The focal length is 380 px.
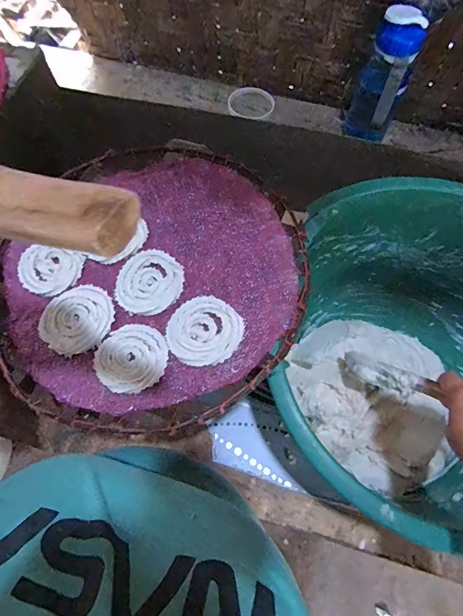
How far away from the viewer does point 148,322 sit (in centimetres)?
43.2

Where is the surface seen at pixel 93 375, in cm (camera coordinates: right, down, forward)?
(-14.9, 7.3, 40.6)

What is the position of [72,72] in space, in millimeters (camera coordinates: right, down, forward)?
(-318, -472, 751)

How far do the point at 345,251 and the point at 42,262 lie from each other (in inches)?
17.93

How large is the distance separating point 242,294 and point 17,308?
26.7 cm

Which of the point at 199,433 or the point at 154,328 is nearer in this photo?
the point at 154,328

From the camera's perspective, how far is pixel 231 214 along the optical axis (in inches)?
19.31

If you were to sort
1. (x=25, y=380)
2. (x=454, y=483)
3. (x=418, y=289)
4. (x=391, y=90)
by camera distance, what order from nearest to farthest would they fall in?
(x=25, y=380)
(x=454, y=483)
(x=391, y=90)
(x=418, y=289)

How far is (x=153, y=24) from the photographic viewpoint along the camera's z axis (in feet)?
2.273

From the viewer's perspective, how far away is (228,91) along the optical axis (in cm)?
74.0

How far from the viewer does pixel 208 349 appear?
0.410 m

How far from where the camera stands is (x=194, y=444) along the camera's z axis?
0.578 metres

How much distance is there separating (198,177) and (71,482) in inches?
15.63

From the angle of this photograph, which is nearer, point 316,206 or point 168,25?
point 316,206

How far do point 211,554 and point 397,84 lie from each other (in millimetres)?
644

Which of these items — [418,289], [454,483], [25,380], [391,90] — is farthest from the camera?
[418,289]

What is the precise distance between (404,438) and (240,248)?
0.344m

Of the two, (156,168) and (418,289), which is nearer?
(156,168)

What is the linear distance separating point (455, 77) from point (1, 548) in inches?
32.14

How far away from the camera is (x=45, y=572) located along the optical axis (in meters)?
0.225

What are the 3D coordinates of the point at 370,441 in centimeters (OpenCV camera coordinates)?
(19.9, 19.1, 53.8)

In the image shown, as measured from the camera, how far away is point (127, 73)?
75.9cm

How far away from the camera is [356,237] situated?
60.7 centimetres
